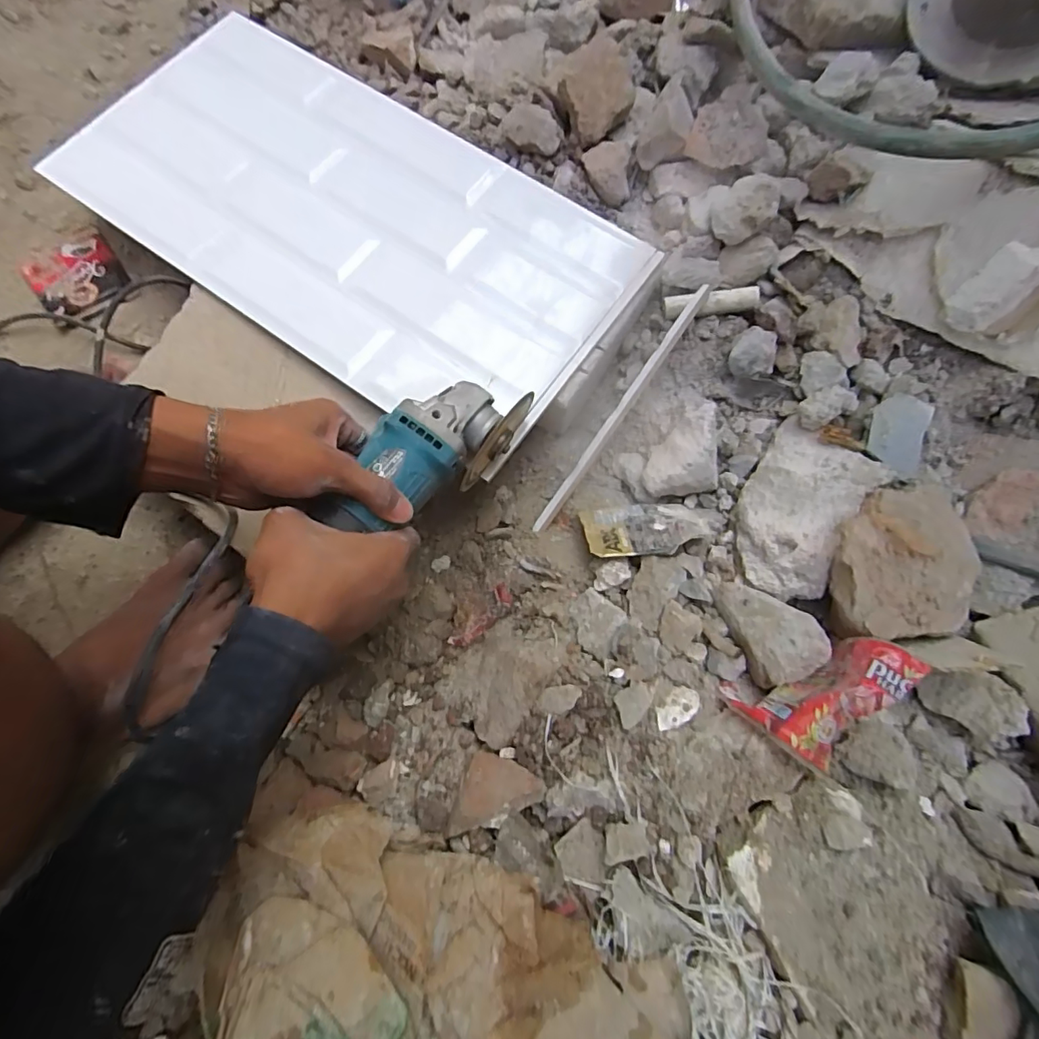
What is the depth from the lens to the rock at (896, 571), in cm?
41.7
